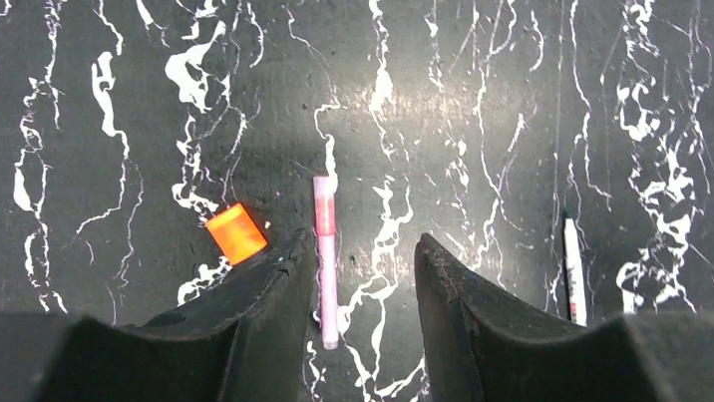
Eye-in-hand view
the pink pen distance along gripper axis (millimeters)	69
lateral correction for the pink pen	left
